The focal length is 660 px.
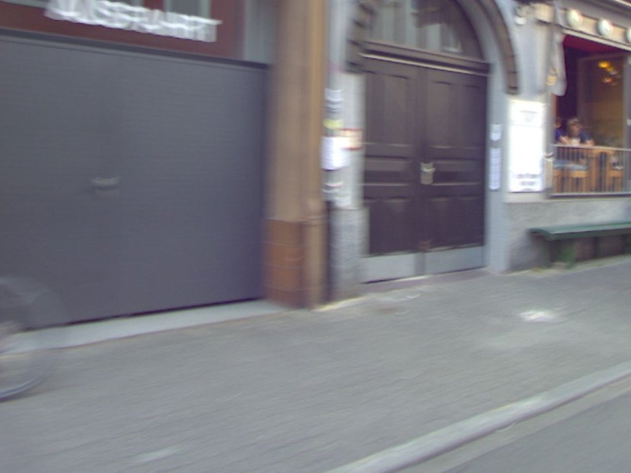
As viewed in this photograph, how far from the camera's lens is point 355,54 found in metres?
6.47

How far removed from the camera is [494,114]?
8.26 meters

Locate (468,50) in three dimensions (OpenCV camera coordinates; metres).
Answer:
(2.09, -2.44, 8.75)

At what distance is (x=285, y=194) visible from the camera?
6.39m

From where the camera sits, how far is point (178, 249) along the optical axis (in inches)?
236

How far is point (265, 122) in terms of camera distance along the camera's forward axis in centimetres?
641

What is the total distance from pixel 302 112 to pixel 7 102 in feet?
8.20

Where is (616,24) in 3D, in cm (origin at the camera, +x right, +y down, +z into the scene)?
(454, -305, 952)

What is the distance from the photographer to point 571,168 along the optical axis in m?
9.23

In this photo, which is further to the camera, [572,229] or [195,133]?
[572,229]

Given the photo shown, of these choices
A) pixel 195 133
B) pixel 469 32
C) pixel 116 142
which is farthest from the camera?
pixel 469 32

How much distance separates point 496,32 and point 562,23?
95 centimetres

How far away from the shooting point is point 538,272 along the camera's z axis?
318 inches

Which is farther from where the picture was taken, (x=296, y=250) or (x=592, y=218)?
(x=592, y=218)

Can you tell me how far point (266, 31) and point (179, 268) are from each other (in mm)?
2419

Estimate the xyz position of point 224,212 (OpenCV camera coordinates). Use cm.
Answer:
(-85, -22, 625)

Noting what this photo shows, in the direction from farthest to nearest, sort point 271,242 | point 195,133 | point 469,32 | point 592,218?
1. point 592,218
2. point 469,32
3. point 271,242
4. point 195,133

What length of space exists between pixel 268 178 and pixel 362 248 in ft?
4.40

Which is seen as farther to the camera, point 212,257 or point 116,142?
point 212,257

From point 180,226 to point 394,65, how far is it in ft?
9.83

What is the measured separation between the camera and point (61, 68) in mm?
5226

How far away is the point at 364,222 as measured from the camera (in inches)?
262

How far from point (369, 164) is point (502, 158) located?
6.82ft
